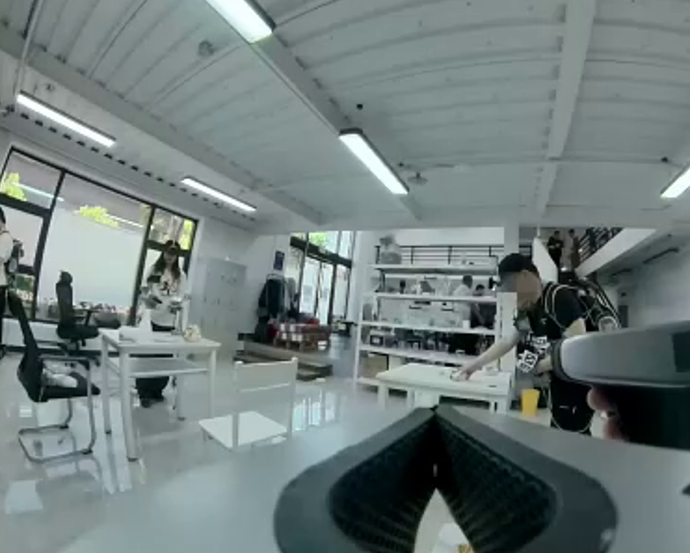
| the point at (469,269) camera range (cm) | 333.9 |
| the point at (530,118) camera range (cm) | 180.0 |
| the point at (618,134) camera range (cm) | 151.8 |
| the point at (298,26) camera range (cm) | 152.8 |
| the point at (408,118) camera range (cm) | 224.9 |
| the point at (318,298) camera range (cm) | 597.3 |
